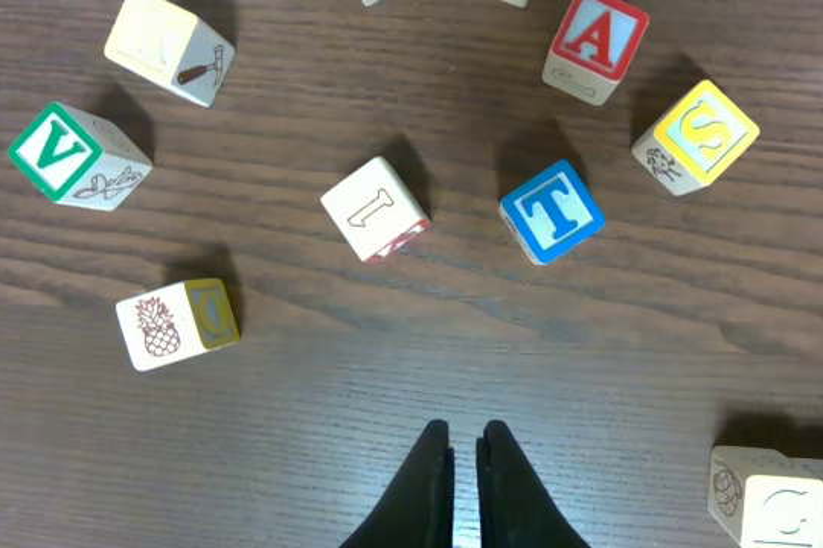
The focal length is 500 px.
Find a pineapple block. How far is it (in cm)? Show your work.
Pixel: (177, 323)
Opposite edges: (166, 287), (189, 358)
Span in the image = √((189 − 166)² + (358 − 287)²) = 75 px
True span ≈ 3.0 cm
Depth = focal length × true span / span in the image = 500 × 3.0 / 75 = 20.0 cm
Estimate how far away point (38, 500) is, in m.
0.233
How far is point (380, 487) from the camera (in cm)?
22.6
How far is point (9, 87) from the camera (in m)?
0.229
